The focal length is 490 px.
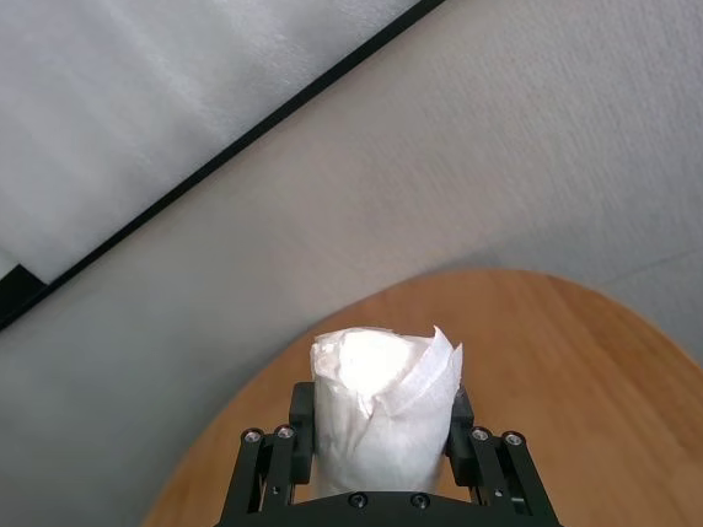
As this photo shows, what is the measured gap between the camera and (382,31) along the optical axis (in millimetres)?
400

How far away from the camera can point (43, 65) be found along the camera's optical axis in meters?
0.471

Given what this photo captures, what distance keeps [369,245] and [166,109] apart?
0.260 metres

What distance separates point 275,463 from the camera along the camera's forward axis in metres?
0.131

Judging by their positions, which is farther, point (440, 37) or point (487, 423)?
point (440, 37)

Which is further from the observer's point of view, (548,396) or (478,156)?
(478,156)

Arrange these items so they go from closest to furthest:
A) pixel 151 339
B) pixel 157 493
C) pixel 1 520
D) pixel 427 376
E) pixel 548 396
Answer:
pixel 427 376 < pixel 548 396 < pixel 151 339 < pixel 157 493 < pixel 1 520

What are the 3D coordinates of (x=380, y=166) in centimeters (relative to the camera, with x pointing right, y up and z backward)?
(3.0, 10.1, -50.9)

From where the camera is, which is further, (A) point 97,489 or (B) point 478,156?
(A) point 97,489

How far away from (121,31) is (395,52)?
25.0 cm

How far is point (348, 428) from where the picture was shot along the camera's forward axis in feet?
0.446

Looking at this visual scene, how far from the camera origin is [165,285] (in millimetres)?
665

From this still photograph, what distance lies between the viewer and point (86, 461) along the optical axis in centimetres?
102.1

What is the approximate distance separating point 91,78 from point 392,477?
0.492m

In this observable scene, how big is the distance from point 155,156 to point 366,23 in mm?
262

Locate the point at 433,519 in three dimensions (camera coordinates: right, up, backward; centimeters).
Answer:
(1.8, -5.6, -10.4)

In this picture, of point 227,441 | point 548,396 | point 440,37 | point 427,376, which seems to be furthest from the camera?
point 227,441

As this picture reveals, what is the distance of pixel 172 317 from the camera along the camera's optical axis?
703 millimetres

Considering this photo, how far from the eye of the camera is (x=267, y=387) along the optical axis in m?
0.610

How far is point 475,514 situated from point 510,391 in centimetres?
29.1

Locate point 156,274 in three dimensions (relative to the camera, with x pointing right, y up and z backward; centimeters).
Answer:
(-26.4, -1.5, -65.4)

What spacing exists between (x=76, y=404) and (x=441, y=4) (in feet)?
2.953

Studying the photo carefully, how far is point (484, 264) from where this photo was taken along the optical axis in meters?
0.563
